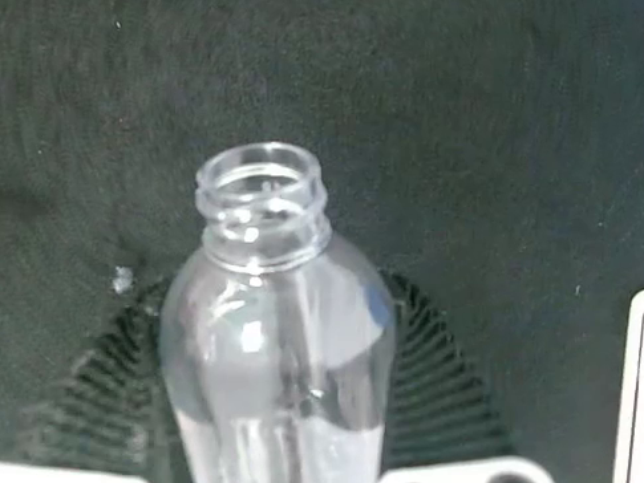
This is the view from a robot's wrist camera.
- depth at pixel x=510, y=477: 8.2 cm
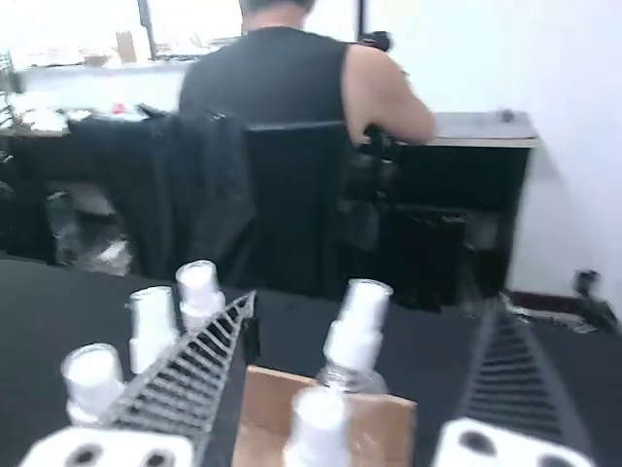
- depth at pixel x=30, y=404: 34.2 cm
